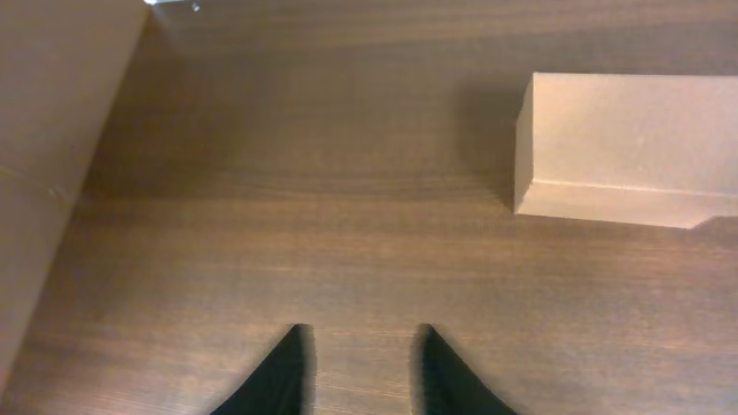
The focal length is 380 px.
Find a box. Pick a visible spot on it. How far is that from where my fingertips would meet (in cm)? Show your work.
Where the fingertips would meet: pixel (366, 340), depth ≈ 9.5 cm
Box: pixel (629, 143), depth ≈ 36.6 cm
Forward = object depth - fingertip depth = 36.6 - 9.5 = 27.1 cm
Right of the fingertips ≈ 25.6 cm
Down from the fingertips ≈ -9.8 cm
Total distance = sqrt(forward^2 + right^2 + down^2) = sqrt(27.1^2 + 25.6^2 + (-9.8)^2) = 38.5 cm
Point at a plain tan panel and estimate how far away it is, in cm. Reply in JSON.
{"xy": [46, 105], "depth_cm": 53.5}
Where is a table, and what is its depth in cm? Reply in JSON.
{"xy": [290, 208], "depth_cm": 51.6}
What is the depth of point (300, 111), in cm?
57.5
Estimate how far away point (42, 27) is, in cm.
53.1
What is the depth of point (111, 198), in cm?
57.1
